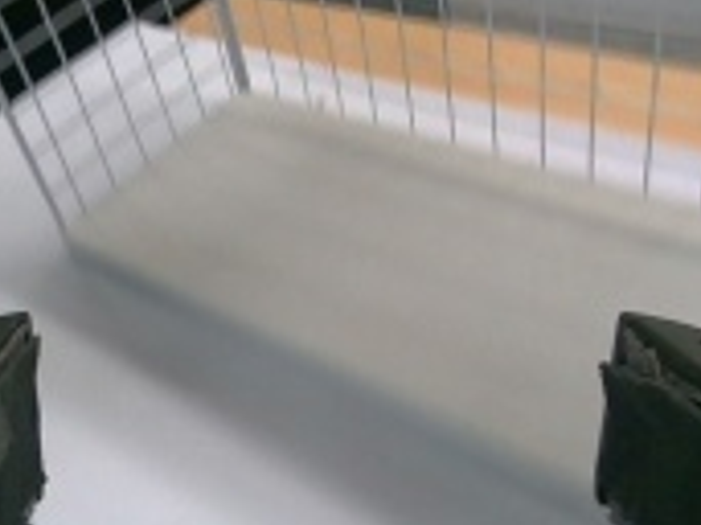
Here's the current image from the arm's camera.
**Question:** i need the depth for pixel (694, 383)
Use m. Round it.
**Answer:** Estimated at 0.09 m.

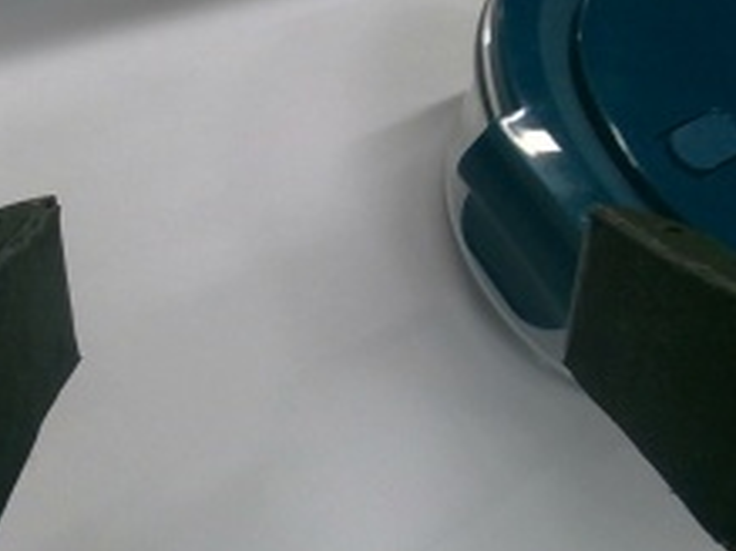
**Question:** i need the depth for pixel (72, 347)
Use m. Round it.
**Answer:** Estimated at 0.11 m.

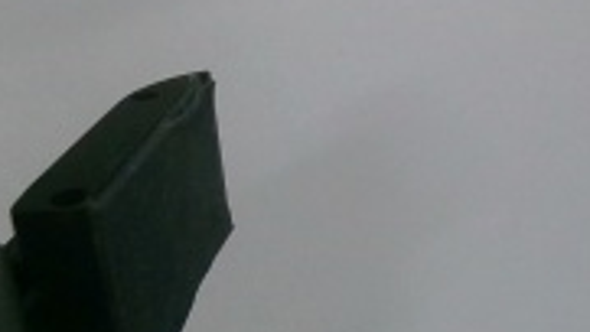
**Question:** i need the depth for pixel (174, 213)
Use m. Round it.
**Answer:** Estimated at 0.09 m.

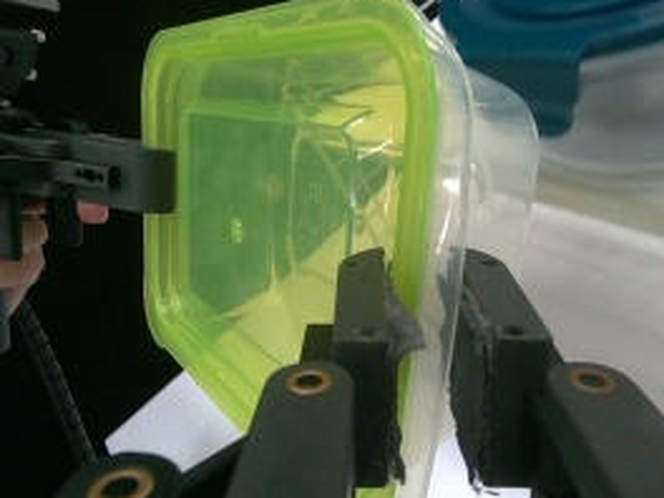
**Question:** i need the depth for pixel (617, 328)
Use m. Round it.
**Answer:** Estimated at 0.36 m.

